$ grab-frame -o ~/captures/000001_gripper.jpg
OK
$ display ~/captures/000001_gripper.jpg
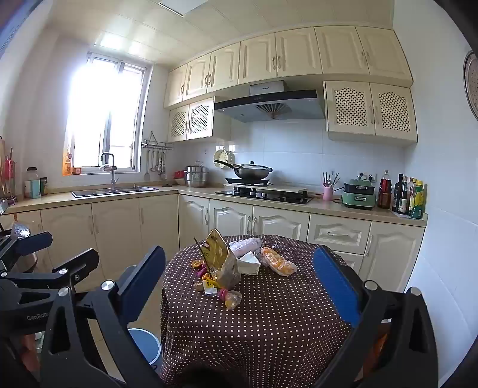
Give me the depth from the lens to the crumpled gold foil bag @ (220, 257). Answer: about 1.4 feet
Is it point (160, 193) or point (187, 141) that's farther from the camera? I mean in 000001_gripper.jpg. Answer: point (187, 141)
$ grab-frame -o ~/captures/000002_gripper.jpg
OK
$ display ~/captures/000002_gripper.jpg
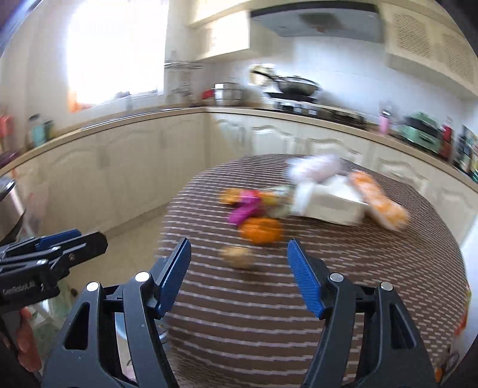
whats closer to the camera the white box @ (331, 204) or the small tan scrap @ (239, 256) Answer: the small tan scrap
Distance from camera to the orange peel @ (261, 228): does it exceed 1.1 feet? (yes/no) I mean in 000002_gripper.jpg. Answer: no
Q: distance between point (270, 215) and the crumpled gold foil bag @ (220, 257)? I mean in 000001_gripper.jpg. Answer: about 2.8 feet
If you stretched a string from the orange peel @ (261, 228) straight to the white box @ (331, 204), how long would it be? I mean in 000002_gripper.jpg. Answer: about 0.3 feet
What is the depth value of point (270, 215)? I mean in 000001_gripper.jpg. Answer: about 4.0 feet
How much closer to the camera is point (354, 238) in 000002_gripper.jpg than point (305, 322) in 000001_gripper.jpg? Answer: 0.3 feet
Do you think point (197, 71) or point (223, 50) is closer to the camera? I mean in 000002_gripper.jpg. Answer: point (223, 50)
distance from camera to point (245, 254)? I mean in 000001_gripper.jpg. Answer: about 1.8 feet
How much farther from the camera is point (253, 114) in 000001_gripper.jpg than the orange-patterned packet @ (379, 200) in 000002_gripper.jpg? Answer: 4.6 feet
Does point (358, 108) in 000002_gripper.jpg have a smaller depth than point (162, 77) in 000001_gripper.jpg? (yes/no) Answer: yes
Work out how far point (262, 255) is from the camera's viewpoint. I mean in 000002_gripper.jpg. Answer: about 0.6 feet
